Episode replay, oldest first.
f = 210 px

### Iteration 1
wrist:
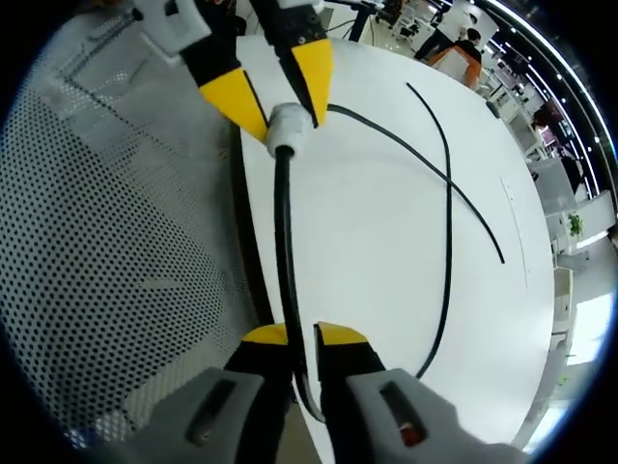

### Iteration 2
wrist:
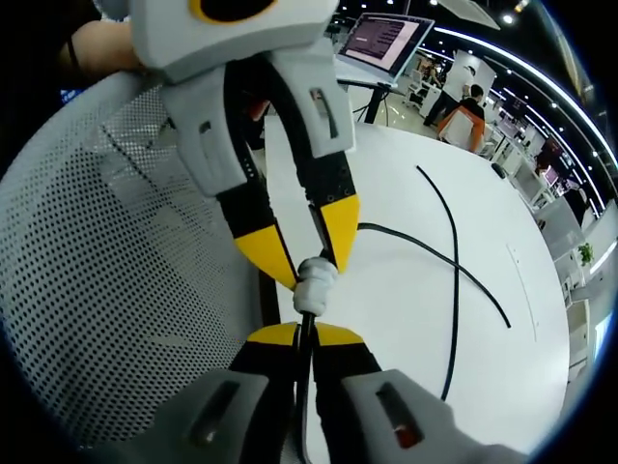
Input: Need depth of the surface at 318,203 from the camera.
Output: 96 mm
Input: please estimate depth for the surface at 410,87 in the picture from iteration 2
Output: 3350 mm
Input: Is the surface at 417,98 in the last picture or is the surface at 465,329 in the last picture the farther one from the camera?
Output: The surface at 417,98 in the last picture
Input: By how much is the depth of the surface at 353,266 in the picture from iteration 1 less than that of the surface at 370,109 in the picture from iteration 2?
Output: 422 mm
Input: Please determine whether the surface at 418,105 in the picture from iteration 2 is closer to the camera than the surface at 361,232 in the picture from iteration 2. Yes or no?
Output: No
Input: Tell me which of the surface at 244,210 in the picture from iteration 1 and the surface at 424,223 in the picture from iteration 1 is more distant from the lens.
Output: The surface at 424,223 in the picture from iteration 1
